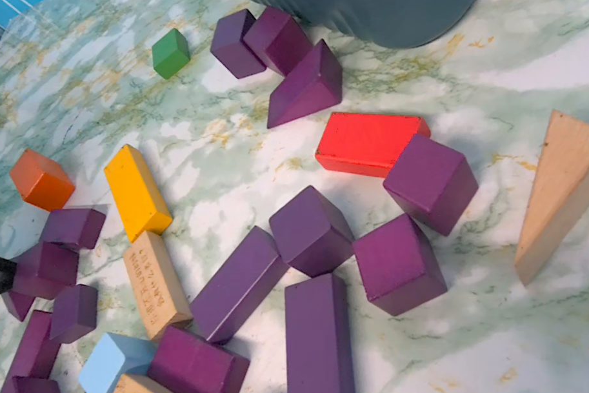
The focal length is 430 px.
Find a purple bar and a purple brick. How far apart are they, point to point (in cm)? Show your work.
Purple bar: pixel (316, 299), depth ≈ 21.3 cm
Purple brick: pixel (247, 275), depth ≈ 23.9 cm
Gap in the image plane ≈ 4.1 cm
Depth gap = 23.9 - 21.3 = 2.6 cm
Straight-line distance = sqrt(gap in the image plane^2 + depth gap^2) = sqrt(4.1^2 + 2.6^2) = 4.9 cm
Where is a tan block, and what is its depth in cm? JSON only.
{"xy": [161, 299], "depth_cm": 26.2}
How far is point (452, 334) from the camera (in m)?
0.192
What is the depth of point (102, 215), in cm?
34.1
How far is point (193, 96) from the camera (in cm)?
35.1
